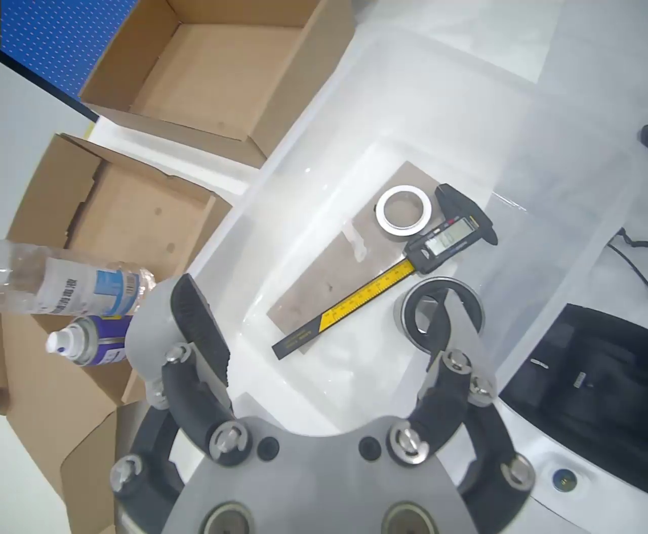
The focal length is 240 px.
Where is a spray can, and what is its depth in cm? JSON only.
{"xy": [82, 341], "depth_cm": 18.8}
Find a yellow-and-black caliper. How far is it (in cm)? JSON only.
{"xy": [376, 279], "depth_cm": 22.8}
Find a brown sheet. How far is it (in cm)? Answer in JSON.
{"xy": [324, 273], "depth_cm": 24.9}
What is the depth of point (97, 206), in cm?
34.8
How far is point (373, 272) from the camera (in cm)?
23.7
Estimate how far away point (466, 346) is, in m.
0.090
